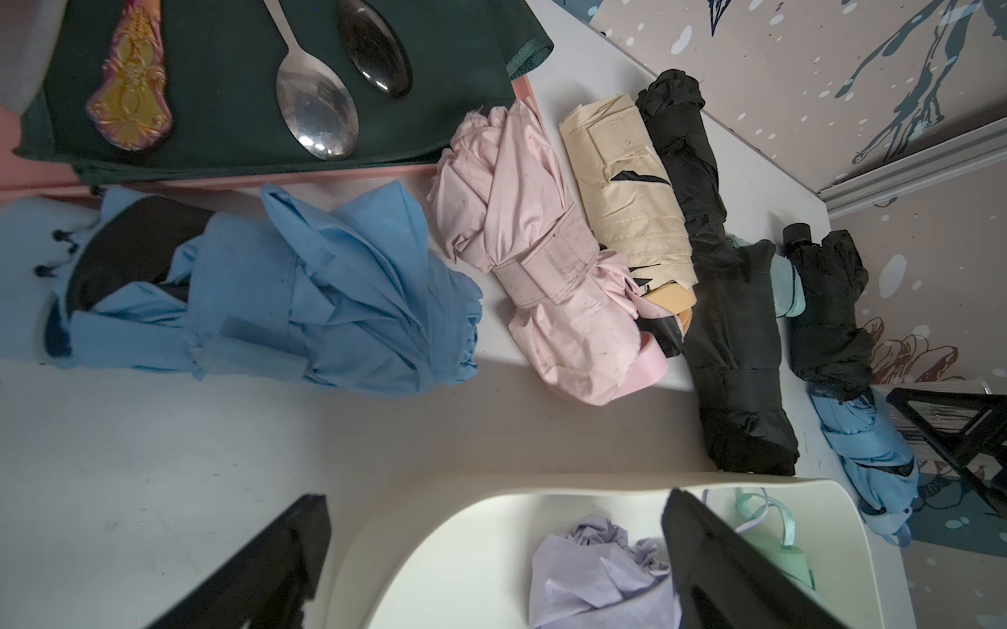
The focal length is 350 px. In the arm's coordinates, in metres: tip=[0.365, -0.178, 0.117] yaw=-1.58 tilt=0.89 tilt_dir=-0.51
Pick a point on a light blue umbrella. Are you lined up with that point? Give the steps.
Light blue umbrella: pixel (271, 288)
Where the gripper would land, going straight down: (395, 464)
Gap right in the image: about -0.062 m
Gap up in the image: about 0.064 m
Image right, in the arm's axes = (cos(yaw), sin(yaw)) = (cos(-1.58), sin(-1.58)) = (-0.009, -1.000)
Image up, in the arm's axes = (-sin(yaw), cos(yaw)) = (1.000, -0.009)
Move = gap right * image right + gap up * image up = -0.062 * (-0.009, -1.000) + 0.064 * (1.000, -0.009) = (0.065, 0.061) m
Goal = tip + move = (0.365, -0.178) + (0.065, 0.061) = (0.430, -0.117) m
Length of the move = sqrt(0.065^2 + 0.061^2) = 0.089 m
Lined up (within 0.02 m)? 0.089 >= 0.02, so no
